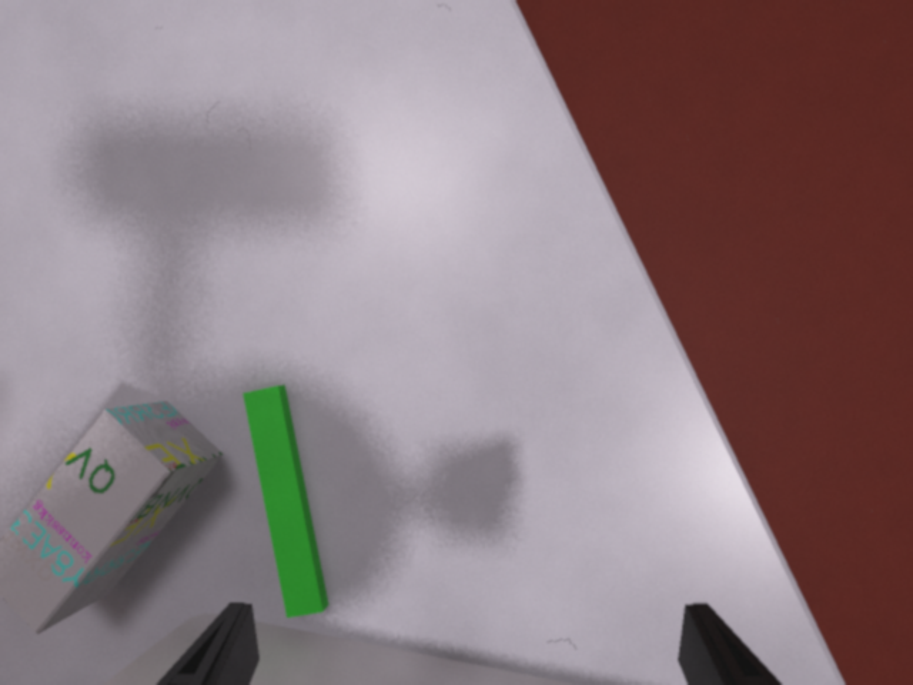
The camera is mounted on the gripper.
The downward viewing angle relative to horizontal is 82°.
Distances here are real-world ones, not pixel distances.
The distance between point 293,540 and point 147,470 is 5.2 cm.
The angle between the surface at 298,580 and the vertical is 90°.
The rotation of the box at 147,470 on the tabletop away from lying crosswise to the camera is 49°.
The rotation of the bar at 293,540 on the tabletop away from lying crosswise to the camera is 78°.
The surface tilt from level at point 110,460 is 0°.
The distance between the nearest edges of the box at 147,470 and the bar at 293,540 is 1.4 cm.
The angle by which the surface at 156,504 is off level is 90°.
